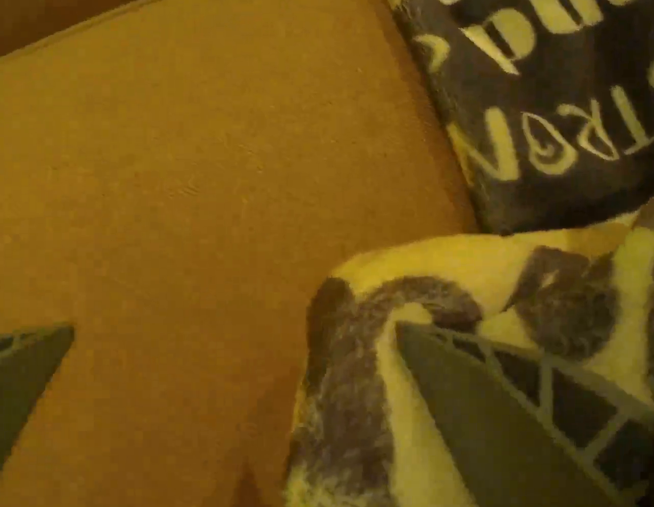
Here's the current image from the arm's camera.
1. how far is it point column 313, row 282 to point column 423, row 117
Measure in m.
0.097
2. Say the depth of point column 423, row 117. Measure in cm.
24.5
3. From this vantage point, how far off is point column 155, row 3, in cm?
27.4
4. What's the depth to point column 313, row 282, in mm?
225
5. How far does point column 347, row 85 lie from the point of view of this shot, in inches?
9.7
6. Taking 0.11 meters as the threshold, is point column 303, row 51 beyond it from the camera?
Yes.
